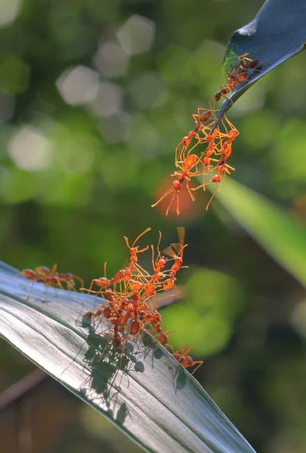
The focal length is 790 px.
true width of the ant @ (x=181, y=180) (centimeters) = 0.6
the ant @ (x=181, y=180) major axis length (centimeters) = 1.2
